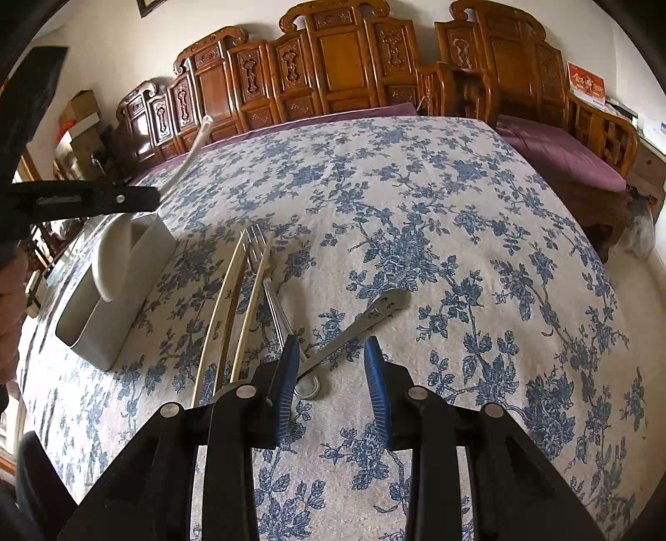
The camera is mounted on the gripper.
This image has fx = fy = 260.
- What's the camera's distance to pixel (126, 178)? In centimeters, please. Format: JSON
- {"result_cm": 135.7}
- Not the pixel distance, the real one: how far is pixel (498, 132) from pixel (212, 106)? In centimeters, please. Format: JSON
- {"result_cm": 136.3}
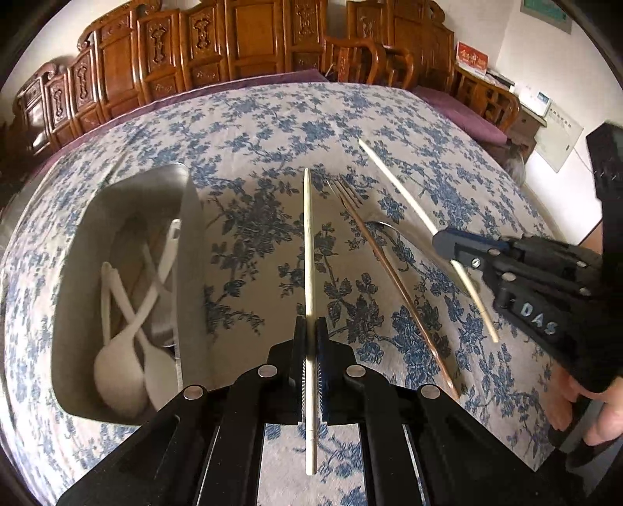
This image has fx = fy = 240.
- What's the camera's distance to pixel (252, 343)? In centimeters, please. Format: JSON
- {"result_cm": 15.7}
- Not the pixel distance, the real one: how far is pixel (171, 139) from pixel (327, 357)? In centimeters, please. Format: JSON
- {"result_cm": 40.2}
